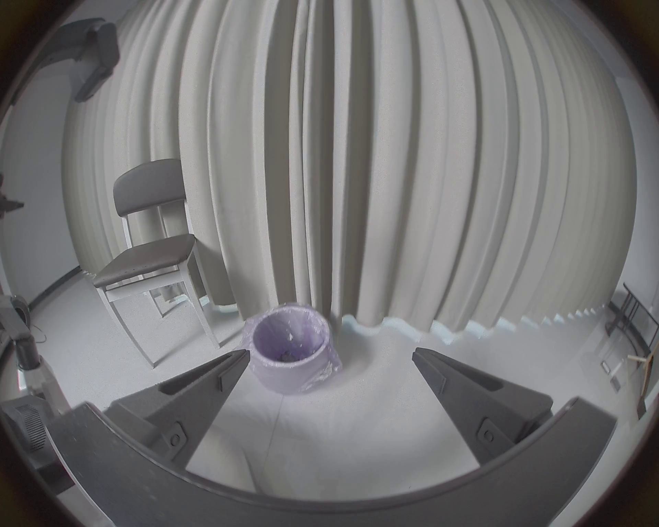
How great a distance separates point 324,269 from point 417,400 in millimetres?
578

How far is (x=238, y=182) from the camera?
56.6 cm

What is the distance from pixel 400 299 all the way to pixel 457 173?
1.747 ft

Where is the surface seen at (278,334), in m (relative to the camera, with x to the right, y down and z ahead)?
(-0.168, 0.231, 0.556)

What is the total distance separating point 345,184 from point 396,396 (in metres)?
0.696

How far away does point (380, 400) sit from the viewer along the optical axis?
489mm

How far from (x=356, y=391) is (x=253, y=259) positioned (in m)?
0.642

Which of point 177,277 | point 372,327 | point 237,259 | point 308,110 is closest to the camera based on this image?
point 308,110

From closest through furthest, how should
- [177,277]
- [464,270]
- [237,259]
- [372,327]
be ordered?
1. [177,277]
2. [464,270]
3. [237,259]
4. [372,327]

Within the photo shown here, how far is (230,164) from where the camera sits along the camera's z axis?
0.525m

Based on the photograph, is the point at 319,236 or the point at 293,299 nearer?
the point at 319,236

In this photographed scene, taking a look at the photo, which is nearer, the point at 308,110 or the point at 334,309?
the point at 308,110

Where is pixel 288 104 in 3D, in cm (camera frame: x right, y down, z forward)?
(-12.4, -48.7, 41.8)

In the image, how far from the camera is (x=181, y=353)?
587 millimetres

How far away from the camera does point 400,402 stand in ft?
1.557

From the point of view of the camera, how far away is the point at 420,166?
1.618ft

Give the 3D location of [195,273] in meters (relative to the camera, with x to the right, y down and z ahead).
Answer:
(-0.745, 0.049, 0.845)

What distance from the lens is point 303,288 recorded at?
0.652m

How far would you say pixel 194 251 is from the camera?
0.746 meters

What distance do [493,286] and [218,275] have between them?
1245mm

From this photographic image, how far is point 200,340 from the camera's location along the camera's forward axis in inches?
26.31

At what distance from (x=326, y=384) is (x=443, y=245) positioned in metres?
0.637

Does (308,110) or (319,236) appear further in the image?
(319,236)
